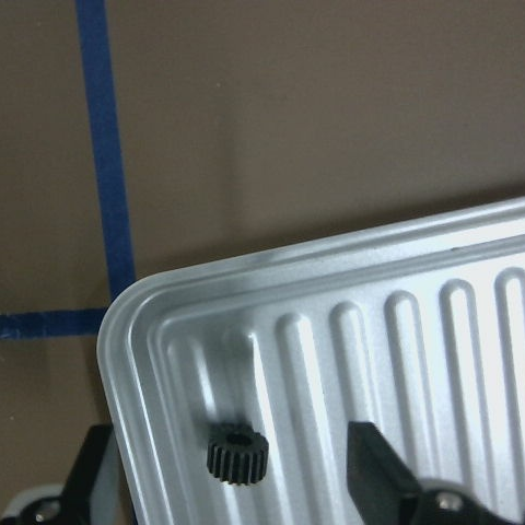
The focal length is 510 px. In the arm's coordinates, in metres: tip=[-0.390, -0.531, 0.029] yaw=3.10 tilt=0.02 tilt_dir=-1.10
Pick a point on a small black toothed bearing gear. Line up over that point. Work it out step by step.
Small black toothed bearing gear: pixel (237, 451)
Going straight down, the gripper lands at: (224, 407)
Gap right in the image ≈ 0.003 m
Gap up in the image ≈ -0.008 m
Image right, in the arm's axes = (cos(yaw), sin(yaw)) = (cos(3.10), sin(3.10)) = (-0.999, 0.042)
Image up, in the arm's axes = (-sin(yaw), cos(yaw)) = (-0.042, -0.999)
Move = gap right × image right + gap up × image up = 0.003 × (-0.999, 0.042) + (-0.008) × (-0.042, -0.999) = (-0.003, 0.008) m
Target = tip + move = (-0.390, -0.531) + (-0.003, 0.008) = (-0.393, -0.523) m
Distance to move = √((-0.003)² + 0.008²) = 0.009 m
Already lined up (within 0.02 m)? 0.009 < 0.02, so yes
